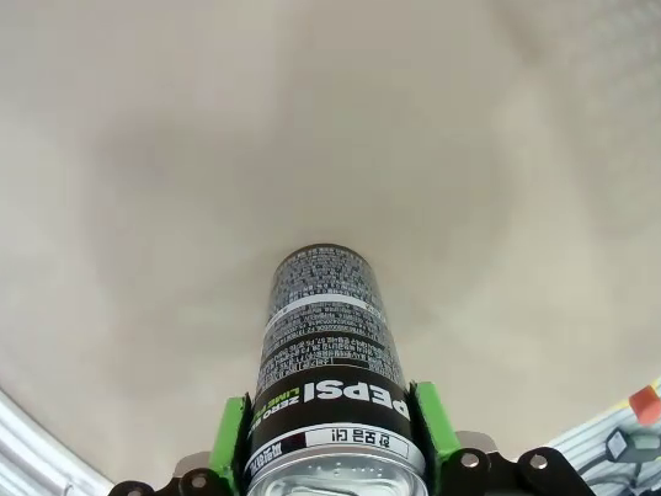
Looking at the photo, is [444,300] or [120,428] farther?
[120,428]

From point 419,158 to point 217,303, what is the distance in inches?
5.66

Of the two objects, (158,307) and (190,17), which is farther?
(158,307)

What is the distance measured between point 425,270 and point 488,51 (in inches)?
4.92

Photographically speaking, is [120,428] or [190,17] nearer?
[190,17]

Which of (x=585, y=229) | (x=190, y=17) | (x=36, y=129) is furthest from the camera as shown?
(x=585, y=229)

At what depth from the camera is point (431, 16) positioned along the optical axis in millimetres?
188

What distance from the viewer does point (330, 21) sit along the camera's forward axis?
18.9cm

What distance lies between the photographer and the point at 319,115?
21.1 centimetres

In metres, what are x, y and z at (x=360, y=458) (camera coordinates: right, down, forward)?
(0.007, 0.050, 0.098)

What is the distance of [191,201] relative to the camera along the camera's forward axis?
231 millimetres

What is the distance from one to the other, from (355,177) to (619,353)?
0.817 feet

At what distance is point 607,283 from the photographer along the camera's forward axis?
258 millimetres

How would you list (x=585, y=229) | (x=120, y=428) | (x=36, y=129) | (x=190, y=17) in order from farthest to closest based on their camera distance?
(x=120, y=428) > (x=585, y=229) > (x=36, y=129) > (x=190, y=17)

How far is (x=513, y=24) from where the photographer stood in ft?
0.615

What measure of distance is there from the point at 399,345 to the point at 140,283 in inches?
6.54

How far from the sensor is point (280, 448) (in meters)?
0.103

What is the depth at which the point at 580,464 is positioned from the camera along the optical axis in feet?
1.867

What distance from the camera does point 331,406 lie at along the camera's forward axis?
0.111 m

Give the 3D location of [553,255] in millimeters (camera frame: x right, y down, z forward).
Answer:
(135, 3, 248)

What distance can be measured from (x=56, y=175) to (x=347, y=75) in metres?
0.170

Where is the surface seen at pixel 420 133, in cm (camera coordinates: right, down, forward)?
(4.5, -5.7, 21.5)

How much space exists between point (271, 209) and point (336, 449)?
155mm
